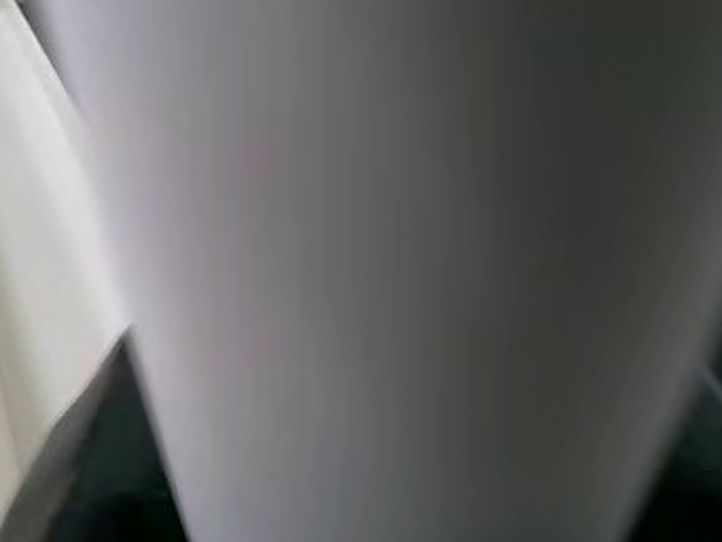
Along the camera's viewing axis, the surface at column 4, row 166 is 10.4 inches out.
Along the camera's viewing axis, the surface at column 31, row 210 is 9.5 inches out.
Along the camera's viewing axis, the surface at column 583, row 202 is 2.0 inches out.
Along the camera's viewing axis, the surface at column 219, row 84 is 1.9 inches out.
